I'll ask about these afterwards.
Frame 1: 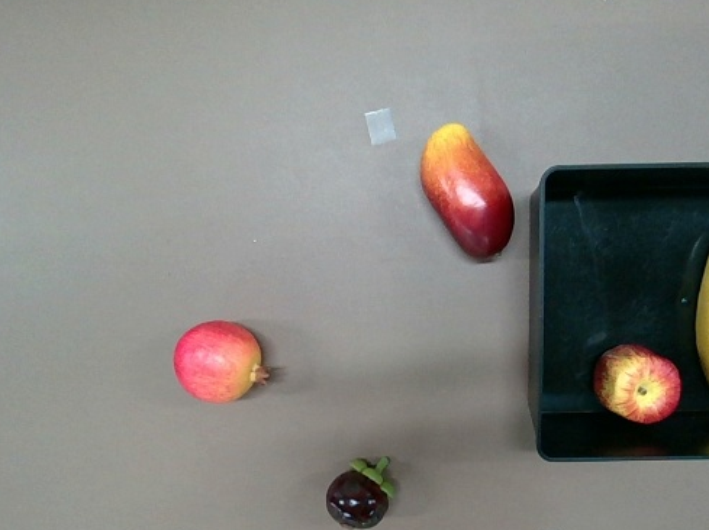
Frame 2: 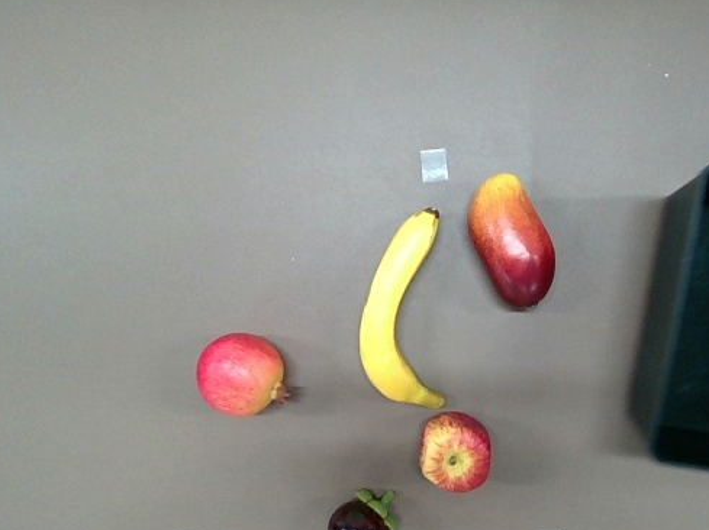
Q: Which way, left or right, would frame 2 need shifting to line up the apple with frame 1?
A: Right
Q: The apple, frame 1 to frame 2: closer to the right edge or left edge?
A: Left edge
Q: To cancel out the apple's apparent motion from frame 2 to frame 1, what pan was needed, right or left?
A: Right
